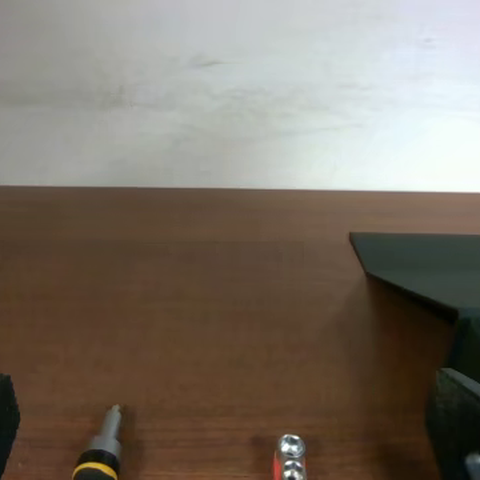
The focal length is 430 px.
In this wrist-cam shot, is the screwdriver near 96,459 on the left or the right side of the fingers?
Left.

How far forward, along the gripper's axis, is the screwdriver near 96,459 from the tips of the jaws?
Roughly 9.0 cm.

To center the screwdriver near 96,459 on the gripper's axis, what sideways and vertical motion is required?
Left by 7.0 cm, down by 14.2 cm.

